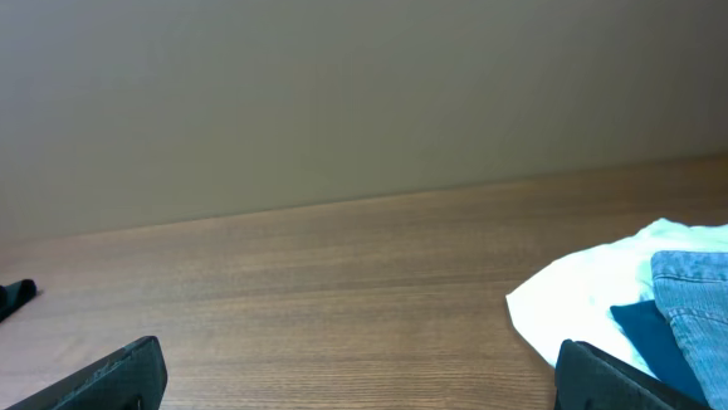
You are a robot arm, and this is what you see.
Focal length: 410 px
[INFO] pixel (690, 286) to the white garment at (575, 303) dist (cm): 8.4
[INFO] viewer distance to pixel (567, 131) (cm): 55.3
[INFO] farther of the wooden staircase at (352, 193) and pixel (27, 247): can't see any wooden staircase
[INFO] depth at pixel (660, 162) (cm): 54.7
